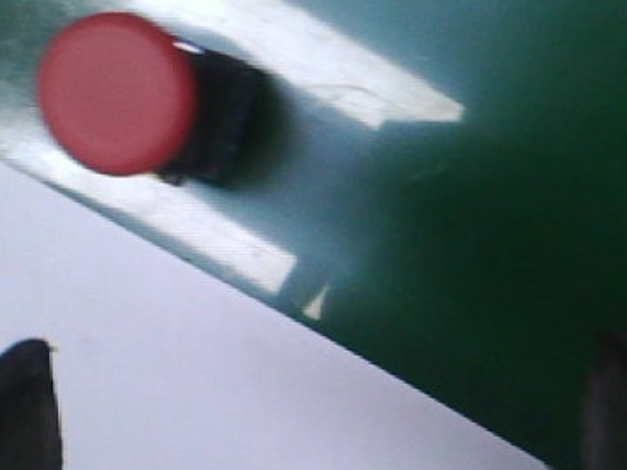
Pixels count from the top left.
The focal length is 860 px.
Q1. Do you know how wide the red button near (117, 85) is? Round it.
A1. 1 in

